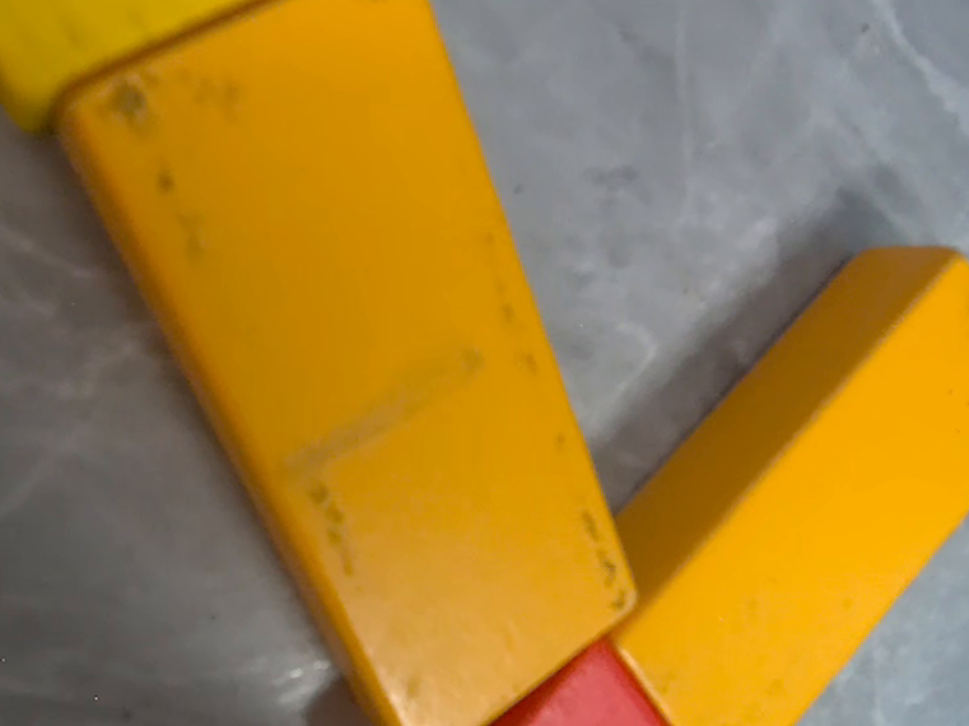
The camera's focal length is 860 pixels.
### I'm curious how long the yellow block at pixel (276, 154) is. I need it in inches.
2.4 inches.

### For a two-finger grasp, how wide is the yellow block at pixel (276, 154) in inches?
1.2 inches.

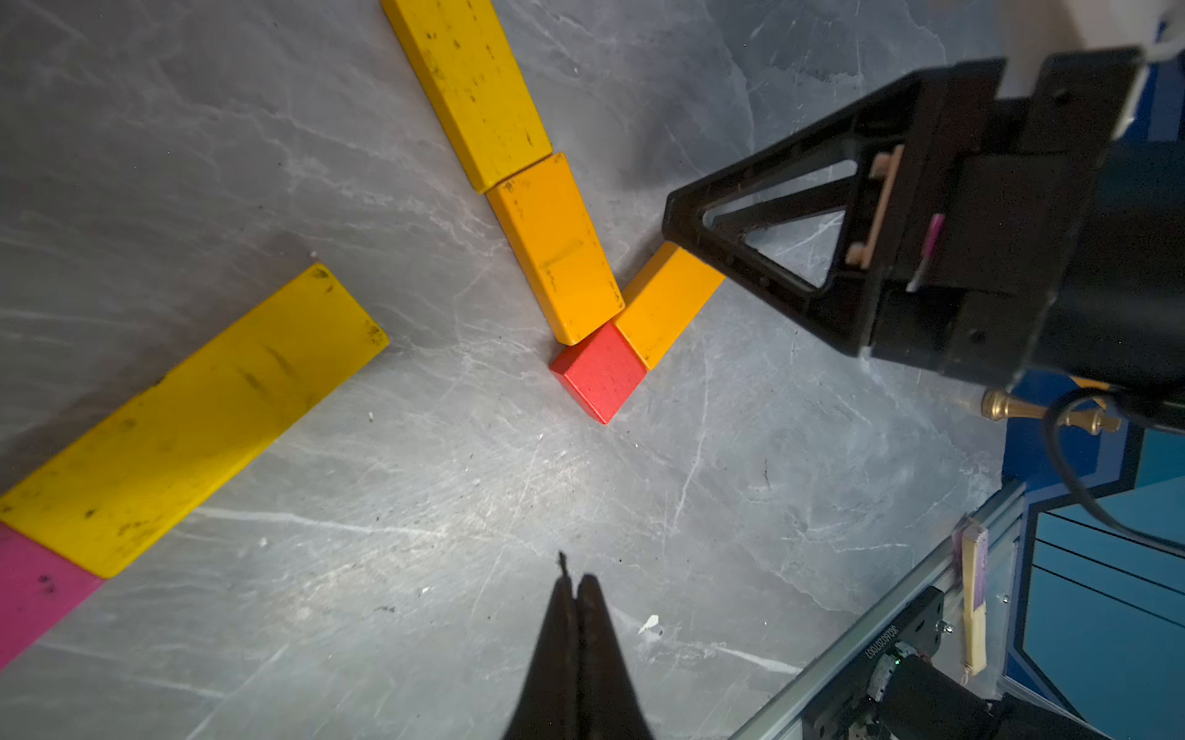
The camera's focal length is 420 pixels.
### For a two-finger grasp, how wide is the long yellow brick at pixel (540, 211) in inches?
1.2 inches.

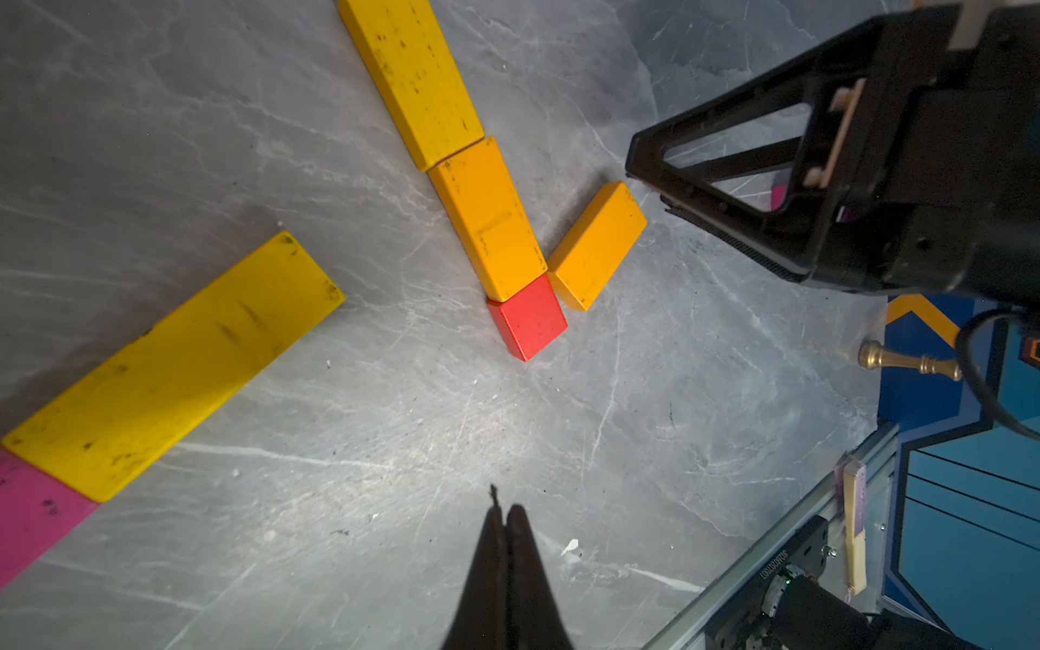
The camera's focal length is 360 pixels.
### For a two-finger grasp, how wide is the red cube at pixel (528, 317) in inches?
1.3 inches.

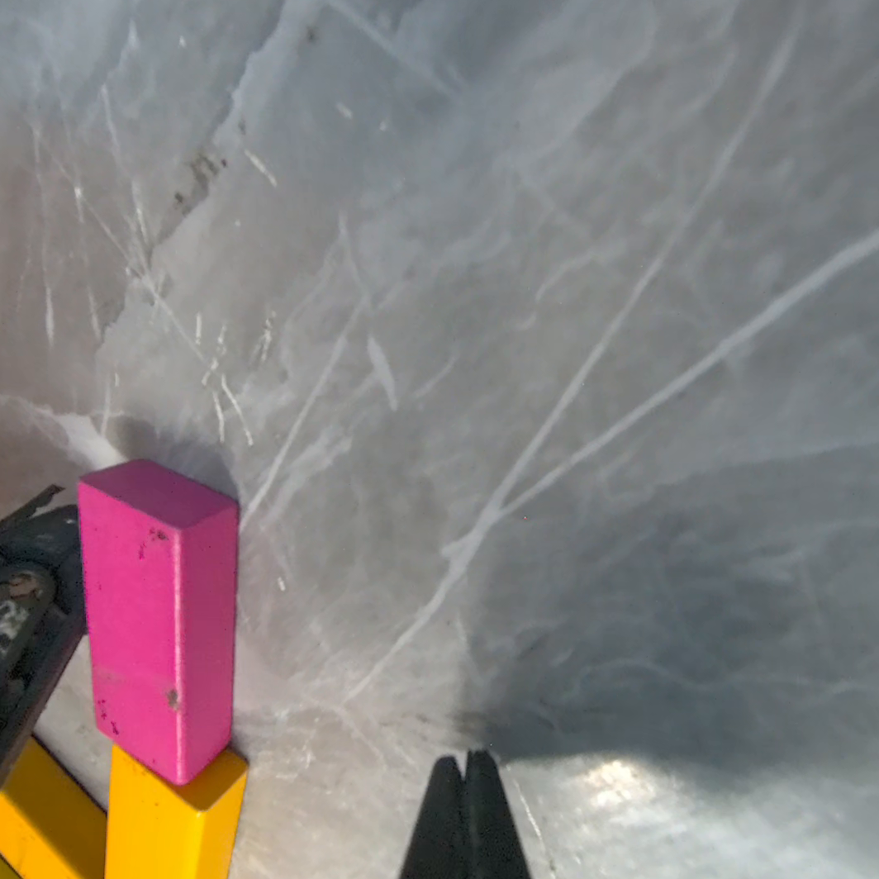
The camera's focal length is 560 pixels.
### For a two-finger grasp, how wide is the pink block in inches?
1.2 inches.

